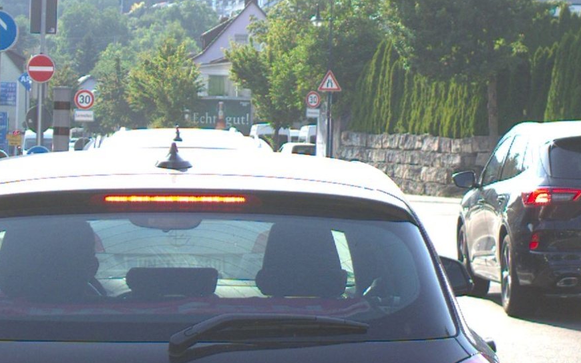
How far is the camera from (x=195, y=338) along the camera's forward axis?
4.98 metres

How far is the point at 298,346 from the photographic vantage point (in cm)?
499

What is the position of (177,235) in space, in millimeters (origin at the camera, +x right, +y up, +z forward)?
(-255, -121, 5183)

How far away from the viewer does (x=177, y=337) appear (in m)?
5.21

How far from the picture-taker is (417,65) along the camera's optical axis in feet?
251

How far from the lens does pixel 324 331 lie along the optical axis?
525 cm

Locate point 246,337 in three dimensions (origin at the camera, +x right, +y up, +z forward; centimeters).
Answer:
(-9, -34, 495)

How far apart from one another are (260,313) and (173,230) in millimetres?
276

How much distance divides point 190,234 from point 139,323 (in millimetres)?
267

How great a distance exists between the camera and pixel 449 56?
6201 cm

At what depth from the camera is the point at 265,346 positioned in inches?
194

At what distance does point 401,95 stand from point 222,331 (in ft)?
242

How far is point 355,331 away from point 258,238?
37cm

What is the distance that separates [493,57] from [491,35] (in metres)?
0.57

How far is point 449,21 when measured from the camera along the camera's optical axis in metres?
61.7

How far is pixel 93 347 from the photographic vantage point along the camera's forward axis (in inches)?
195

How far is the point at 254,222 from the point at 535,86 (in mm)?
60175

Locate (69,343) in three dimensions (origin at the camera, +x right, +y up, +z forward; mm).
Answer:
(-487, -356, 5045)
